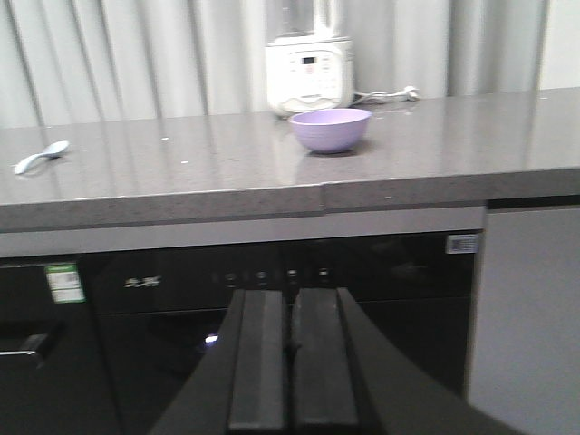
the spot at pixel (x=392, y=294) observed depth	0.669 metres
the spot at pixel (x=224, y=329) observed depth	0.100 metres
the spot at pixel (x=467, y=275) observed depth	0.651 metres
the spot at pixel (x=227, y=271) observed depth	0.674 metres
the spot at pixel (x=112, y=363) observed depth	0.740 metres
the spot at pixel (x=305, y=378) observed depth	0.084 metres
